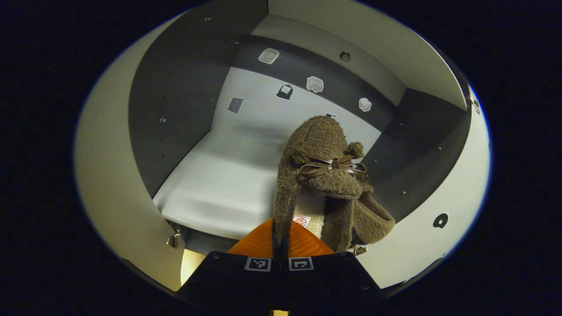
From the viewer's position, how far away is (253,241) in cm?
8.9

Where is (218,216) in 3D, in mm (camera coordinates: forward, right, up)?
(154, -80, -84)

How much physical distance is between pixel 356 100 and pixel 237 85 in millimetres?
300

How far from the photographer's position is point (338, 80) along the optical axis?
269 millimetres

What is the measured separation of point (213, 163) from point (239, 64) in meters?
0.240

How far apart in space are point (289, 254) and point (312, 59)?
0.365 metres

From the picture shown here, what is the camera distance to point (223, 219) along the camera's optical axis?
0.154 m

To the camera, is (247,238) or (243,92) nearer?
(247,238)

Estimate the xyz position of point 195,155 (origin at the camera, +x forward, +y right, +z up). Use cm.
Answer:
(22.6, -15.8, 0.8)

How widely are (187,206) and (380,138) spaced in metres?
0.533

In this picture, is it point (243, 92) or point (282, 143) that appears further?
point (282, 143)

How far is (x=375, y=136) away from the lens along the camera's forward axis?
0.397 m

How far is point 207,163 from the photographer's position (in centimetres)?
22.6

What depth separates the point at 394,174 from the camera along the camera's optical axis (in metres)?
0.300

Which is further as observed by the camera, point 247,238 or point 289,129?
point 289,129

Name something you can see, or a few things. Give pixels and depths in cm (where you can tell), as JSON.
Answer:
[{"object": "leather bow", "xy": [335, 165]}, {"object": "white cabinet shelf", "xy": [219, 188], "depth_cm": 19.4}]

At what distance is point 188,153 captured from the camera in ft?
0.726

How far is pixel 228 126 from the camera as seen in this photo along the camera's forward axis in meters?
0.325
